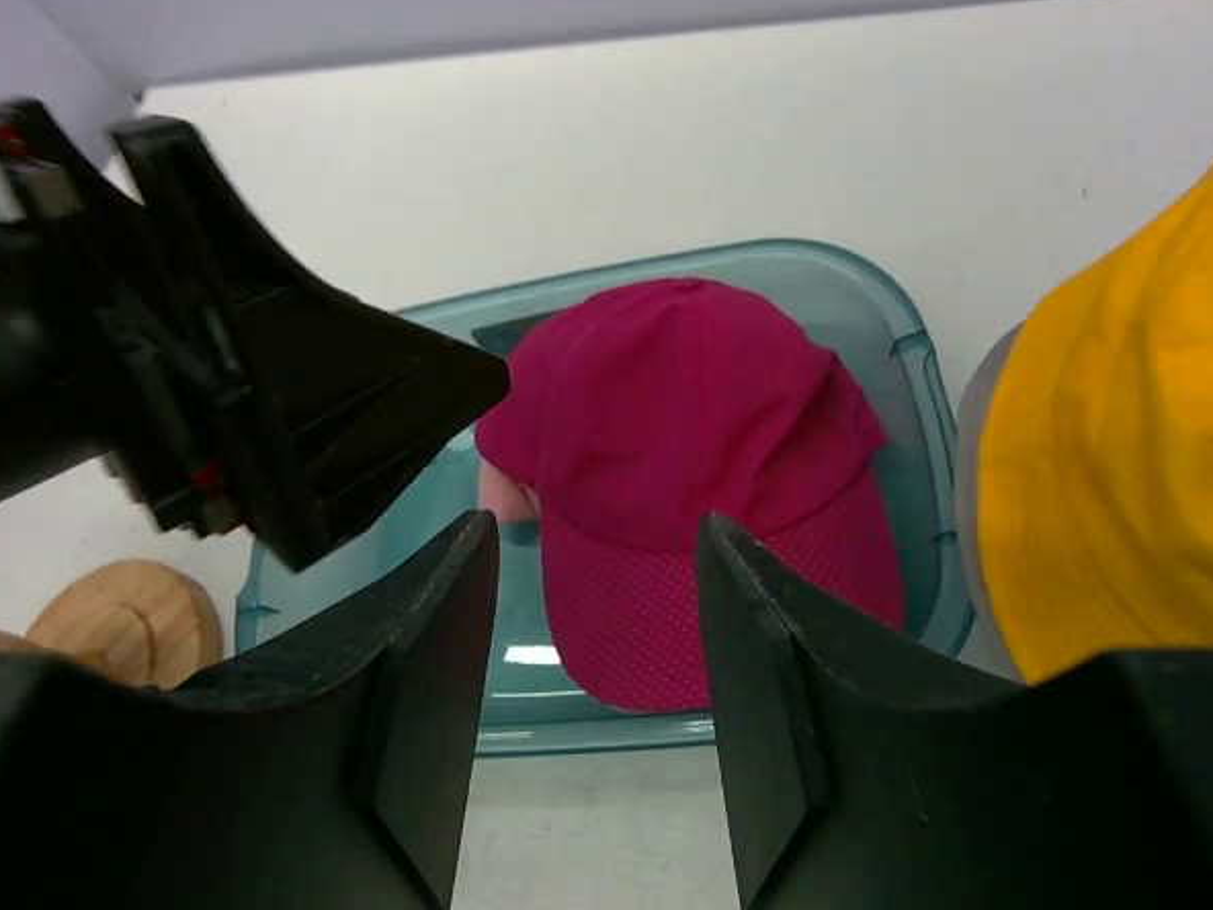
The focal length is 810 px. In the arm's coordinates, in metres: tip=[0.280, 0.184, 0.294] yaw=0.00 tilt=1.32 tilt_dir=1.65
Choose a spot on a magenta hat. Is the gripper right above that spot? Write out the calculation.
Magenta hat: pixel (683, 439)
Where the gripper would land: (764, 693)
Gap right in the image ≈ -0.016 m
Gap up in the image ≈ 0.097 m
Image right, in the arm's axes = (cos(yaw), sin(yaw)) = (cos(0.00), sin(0.00)) = (1.000, 0.000)
Image up, in the arm's axes = (-sin(yaw), cos(yaw)) = (0.000, 1.000)
Move = gap right × image right + gap up × image up = -0.016 × (1.000, 0.000) + 0.097 × (0.000, 1.000) = (-0.016, 0.097) m
New position = tip + move = (0.280, 0.184) + (-0.016, 0.097) = (0.264, 0.281) m
Distance to move = √((-0.016)² + 0.097²) = 0.098 m
Lined up (within 0.02 m)? 0.098 ≥ 0.02, so no
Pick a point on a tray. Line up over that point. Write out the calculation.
Tray: pixel (855, 296)
Where the gripper would land: (764, 693)
Gap right in the image ≈ 0.069 m
Gap up in the image ≈ 0.180 m
Image right, in the arm's axes = (cos(yaw), sin(yaw)) = (cos(0.00), sin(0.00)) = (1.000, 0.000)
Image up, in the arm's axes = (-sin(yaw), cos(yaw)) = (0.000, 1.000)
Move = gap right × image right + gap up × image up = 0.069 × (1.000, 0.000) + 0.180 × (0.000, 1.000) = (0.069, 0.180) m
New position = tip + move = (0.280, 0.184) + (0.069, 0.180) = (0.349, 0.364) m
Distance to move = √(0.069² + 0.180²) = 0.193 m
Lined up before moving (within 0.02 m)? 0.193 ≥ 0.02, so no
